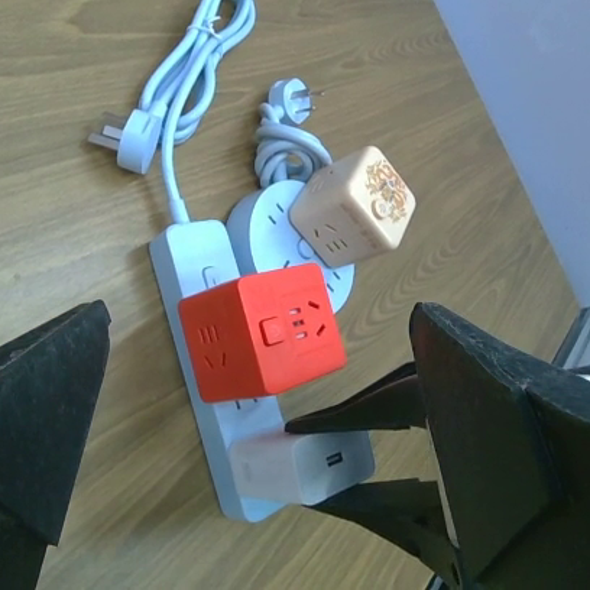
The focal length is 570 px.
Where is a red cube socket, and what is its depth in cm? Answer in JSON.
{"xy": [263, 336], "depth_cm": 27.2}
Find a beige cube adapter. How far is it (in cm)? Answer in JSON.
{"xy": [353, 210], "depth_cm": 35.4}
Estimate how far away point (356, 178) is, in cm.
35.8
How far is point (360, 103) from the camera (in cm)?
55.4
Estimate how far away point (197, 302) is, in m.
0.298
